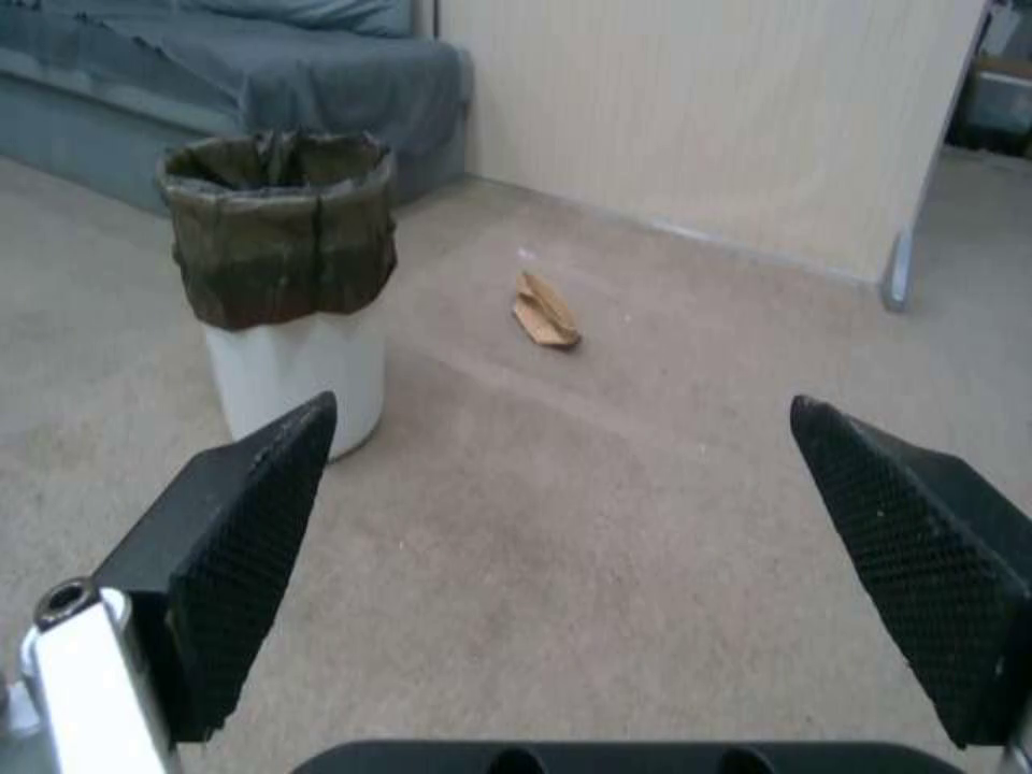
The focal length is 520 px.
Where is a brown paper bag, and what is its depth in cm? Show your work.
Location: (546, 312)
Edge pixels: (525, 332), (560, 297)
Apparent span = √((560 - 525)² + (332 - 297)²) = 49 px
True span ≈ 8.8 cm
Depth = focal length · true span / apparent span = 520 · 8.8 / 49 = 93.4 cm
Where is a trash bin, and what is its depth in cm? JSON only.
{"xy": [285, 282], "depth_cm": 54.4}
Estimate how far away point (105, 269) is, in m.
0.978
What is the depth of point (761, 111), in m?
1.353
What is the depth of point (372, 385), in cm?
67.3
